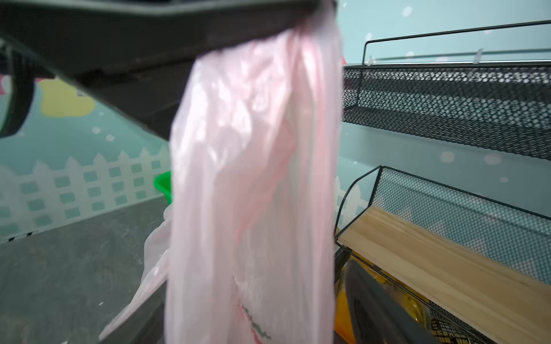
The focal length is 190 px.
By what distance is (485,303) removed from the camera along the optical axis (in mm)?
229

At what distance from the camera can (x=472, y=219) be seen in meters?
0.368

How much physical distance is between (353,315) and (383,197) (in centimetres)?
46.2

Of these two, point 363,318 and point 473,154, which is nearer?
point 363,318

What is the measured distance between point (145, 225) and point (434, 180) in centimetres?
72.1

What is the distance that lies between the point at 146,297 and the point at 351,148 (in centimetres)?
50.1

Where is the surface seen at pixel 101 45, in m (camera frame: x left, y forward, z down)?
(0.041, 0.046, -0.027)

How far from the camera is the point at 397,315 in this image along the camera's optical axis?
2.41 inches

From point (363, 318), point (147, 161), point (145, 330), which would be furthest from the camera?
point (147, 161)

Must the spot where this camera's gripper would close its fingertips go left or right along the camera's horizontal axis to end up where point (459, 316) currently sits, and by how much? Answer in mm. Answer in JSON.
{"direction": "right", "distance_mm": 211}

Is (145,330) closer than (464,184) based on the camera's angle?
Yes

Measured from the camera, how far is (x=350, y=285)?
0.089 metres

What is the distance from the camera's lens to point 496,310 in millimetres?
223

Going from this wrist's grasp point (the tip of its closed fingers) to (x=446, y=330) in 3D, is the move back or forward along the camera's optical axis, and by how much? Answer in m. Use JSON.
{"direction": "forward", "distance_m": 0.189}

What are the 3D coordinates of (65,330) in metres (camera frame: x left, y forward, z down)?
(0.333, 0.313, 0.253)

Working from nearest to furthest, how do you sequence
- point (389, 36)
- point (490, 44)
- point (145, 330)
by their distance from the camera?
point (145, 330) → point (490, 44) → point (389, 36)

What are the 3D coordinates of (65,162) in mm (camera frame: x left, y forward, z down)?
(583, 546, -4)

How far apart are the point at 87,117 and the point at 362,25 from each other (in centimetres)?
76.8

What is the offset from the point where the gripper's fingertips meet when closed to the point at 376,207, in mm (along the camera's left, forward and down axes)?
(-220, 307, 34)

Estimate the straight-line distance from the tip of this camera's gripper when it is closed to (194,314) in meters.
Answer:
0.052

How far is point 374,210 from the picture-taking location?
1.286 ft

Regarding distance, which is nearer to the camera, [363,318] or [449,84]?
[363,318]

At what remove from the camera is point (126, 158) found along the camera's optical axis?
0.643 meters

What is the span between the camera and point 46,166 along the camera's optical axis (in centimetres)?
52.3

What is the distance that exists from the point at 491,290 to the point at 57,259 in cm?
77.4

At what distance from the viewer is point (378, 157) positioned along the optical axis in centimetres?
47.4

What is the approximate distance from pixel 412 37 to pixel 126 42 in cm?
50.5
